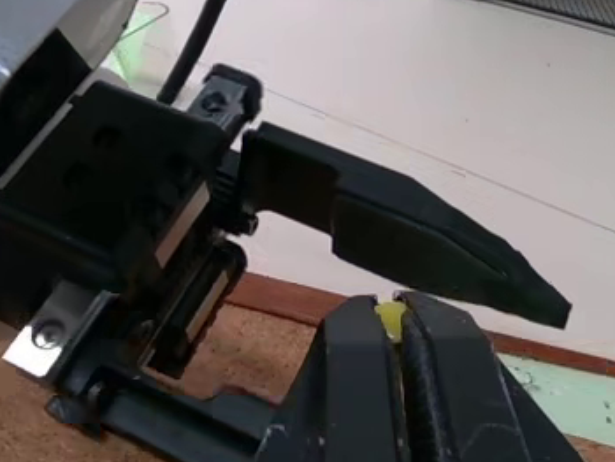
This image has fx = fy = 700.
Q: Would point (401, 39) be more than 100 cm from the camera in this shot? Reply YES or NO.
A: NO
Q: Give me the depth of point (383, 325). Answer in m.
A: Estimated at 0.083 m.
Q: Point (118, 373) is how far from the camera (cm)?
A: It's 12.8 cm away.
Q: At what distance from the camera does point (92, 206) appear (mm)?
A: 122 mm.
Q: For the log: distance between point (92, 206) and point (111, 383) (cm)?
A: roughly 3.4 cm
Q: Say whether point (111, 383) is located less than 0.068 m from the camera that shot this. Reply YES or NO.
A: NO
